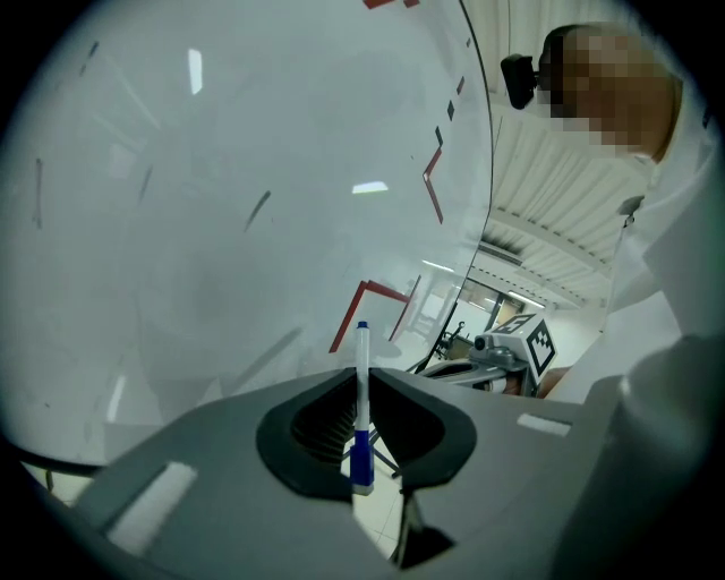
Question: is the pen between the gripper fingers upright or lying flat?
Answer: upright

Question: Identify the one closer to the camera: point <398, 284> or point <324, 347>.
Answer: Point <324, 347>

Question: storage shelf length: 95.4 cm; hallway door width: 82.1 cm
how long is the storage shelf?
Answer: 95.4 cm

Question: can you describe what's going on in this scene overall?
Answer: a gripper with black fingers is holding a white and blue pen in front of a big glossy white surface with red and dark marks on it. on the right there's someone in light clothing whose face is pixelated, near a white block with black-and-white patterns. the room behind has a ridged pale ceiling.

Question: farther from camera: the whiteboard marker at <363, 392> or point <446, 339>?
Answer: Point <446, 339>

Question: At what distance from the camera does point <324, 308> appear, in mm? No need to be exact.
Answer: 137 mm

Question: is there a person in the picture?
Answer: yes, at the upper right

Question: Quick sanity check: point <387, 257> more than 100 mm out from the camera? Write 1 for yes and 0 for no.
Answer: 1

